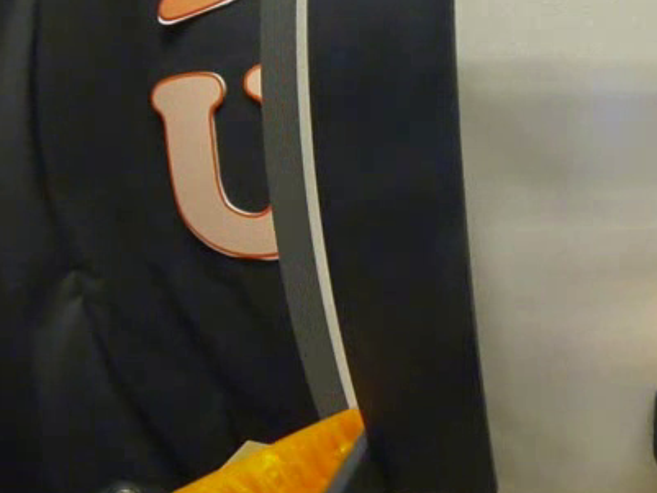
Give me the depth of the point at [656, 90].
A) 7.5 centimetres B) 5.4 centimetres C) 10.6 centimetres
C
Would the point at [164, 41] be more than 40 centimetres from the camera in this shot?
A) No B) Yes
B
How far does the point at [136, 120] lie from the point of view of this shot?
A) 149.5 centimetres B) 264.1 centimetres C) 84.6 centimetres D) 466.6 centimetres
C
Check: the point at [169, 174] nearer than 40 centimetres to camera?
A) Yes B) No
B
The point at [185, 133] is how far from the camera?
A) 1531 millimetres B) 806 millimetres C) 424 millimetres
B
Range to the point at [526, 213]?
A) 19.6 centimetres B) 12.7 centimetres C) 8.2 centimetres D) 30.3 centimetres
B
